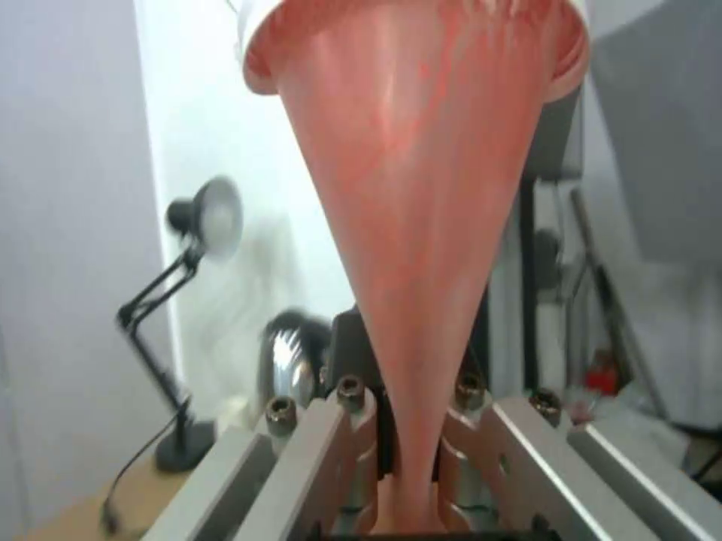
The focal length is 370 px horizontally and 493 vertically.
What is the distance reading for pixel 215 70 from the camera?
93.7 centimetres

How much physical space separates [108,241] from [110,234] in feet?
0.057

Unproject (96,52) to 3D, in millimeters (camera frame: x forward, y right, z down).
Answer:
(1006, -741, -456)

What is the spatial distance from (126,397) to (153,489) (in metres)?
0.547

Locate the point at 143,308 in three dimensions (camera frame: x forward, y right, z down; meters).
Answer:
(0.819, -0.496, 0.063)

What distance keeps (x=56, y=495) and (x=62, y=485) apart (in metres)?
0.022

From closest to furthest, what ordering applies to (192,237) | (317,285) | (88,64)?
(192,237), (317,285), (88,64)

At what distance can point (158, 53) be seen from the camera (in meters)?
1.080

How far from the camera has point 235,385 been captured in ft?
3.538

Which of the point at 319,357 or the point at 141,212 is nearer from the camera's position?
the point at 319,357

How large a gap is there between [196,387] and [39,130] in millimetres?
690

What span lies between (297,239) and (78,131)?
26.97 inches

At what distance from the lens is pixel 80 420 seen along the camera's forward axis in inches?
40.52

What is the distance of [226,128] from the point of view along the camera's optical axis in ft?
3.084

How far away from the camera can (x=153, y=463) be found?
746mm

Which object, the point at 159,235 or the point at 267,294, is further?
the point at 159,235

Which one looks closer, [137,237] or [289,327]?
[289,327]

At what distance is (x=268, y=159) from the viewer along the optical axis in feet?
2.827

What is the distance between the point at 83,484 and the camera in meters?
1.037

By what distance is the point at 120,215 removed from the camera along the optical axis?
106.4 centimetres

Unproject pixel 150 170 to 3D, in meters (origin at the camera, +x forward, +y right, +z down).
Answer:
(1.109, -0.649, -0.230)

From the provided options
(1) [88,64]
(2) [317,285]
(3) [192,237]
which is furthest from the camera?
(1) [88,64]

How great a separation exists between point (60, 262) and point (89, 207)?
0.435 feet
